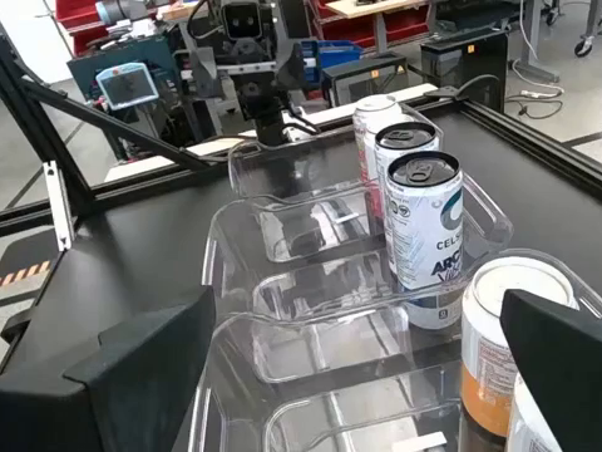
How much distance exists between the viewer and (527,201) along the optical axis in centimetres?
50.7

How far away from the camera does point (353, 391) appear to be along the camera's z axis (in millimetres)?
350

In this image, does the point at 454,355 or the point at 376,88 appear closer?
the point at 454,355

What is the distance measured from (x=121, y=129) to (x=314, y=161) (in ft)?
1.100

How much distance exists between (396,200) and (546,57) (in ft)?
12.513

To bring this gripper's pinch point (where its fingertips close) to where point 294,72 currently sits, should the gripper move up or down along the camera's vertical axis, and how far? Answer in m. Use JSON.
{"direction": "up", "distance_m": 0.207}

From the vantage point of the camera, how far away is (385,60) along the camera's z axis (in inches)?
94.49

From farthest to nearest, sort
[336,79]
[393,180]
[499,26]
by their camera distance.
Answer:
[499,26], [336,79], [393,180]

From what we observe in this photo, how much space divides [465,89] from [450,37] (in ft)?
6.461

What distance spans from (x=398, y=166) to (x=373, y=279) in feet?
0.552

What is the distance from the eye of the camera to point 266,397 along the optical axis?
366 millimetres

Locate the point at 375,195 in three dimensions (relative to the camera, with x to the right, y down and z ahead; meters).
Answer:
(0.095, -0.039, 0.515)

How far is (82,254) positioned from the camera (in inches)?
25.55

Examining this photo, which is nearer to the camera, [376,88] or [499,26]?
[376,88]

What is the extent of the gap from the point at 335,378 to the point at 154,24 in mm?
2728

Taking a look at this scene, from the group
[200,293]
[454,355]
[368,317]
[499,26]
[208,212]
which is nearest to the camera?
[200,293]

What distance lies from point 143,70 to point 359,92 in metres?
1.268

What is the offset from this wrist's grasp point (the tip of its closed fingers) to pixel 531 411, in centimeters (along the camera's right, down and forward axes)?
(9.6, 7.1, 8.3)

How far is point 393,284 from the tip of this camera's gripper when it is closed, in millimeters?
346

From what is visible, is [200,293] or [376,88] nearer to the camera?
[200,293]

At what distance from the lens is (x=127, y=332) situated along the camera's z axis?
7.7 centimetres

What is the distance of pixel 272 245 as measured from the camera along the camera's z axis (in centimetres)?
51.5

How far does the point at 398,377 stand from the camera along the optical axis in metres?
0.349

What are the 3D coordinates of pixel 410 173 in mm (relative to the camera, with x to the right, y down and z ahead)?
(85, -40, 312)

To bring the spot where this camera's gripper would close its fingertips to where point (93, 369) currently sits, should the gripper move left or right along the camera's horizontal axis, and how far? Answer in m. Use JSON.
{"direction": "left", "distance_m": 0.047}

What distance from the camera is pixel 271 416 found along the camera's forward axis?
1.147 feet

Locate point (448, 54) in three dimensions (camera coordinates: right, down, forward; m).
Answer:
(0.844, -0.980, 2.281)
